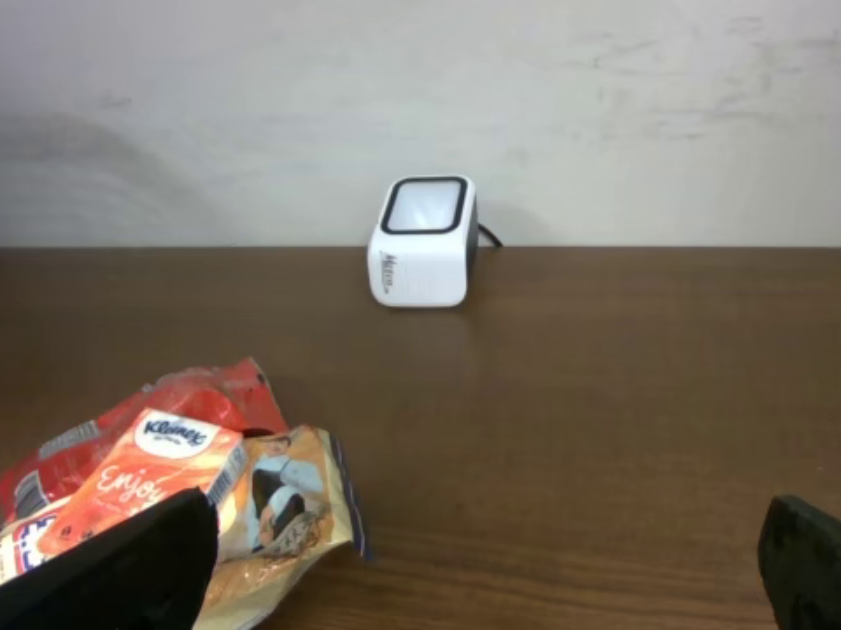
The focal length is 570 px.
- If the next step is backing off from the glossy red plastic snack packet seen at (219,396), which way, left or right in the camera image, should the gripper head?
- Right
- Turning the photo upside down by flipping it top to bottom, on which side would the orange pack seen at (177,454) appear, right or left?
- Left
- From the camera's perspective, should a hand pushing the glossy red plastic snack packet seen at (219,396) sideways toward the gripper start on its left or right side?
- Left
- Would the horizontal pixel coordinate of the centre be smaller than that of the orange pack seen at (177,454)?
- No
